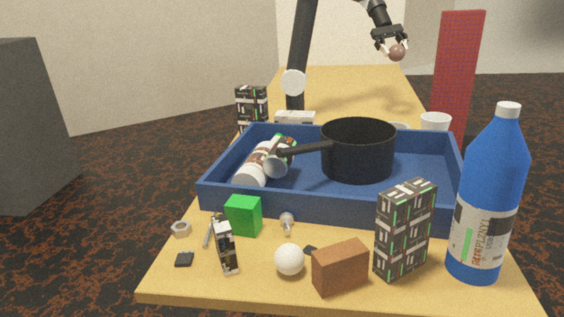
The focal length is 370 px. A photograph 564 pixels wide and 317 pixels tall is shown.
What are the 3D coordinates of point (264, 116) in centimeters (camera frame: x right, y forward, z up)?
(-5.9, 119.5, 13.7)

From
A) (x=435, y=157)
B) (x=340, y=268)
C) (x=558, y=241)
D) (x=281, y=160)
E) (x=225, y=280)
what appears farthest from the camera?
(x=558, y=241)

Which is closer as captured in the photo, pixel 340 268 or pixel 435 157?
pixel 340 268

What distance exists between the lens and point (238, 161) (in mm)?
1064

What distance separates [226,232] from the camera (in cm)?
65.6

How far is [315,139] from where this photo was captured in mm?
1143

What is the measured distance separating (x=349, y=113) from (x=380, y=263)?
86.3 centimetres

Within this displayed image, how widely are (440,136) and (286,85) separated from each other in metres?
0.53

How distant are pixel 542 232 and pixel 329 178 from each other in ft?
5.61

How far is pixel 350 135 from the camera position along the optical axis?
1081 mm

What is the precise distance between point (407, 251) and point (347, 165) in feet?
1.07

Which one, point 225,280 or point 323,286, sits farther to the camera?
point 225,280

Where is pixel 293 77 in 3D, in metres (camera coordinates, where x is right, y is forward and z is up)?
(0.037, 1.242, 0.275)

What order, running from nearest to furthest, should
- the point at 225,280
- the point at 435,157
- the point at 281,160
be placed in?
1. the point at 225,280
2. the point at 281,160
3. the point at 435,157

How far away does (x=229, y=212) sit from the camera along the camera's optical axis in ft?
2.50

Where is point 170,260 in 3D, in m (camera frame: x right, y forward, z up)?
(-0.222, 0.728, -0.202)

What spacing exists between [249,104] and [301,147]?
0.40 metres

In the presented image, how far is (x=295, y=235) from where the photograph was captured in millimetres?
775

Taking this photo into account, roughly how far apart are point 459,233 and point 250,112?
0.77 meters

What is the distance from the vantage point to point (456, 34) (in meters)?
1.75

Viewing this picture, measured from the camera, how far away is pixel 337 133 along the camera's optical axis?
106.8cm

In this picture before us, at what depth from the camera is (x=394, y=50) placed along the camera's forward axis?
1.19 meters

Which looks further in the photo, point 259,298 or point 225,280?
point 225,280
